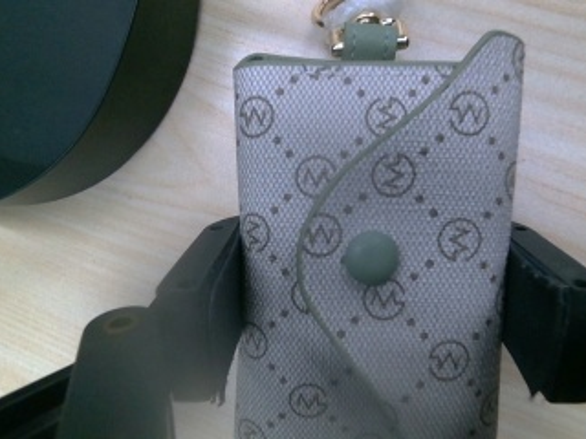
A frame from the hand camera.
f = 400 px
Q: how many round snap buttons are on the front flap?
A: There is one round button on the flap.
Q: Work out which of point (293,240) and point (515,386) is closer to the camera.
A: point (293,240)
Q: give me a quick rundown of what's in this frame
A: A grey pouch with a repeating circled-letter print and green trim sits between two dark gripper fingers. Gold-coloured hardware is attached at its top edge, and a dark, round-edged object is in the upper left. Everything is over a pale surface with a light grain.
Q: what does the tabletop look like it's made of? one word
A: Wood
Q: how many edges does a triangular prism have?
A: Nine edges
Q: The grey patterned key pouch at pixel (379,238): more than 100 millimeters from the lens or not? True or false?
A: False
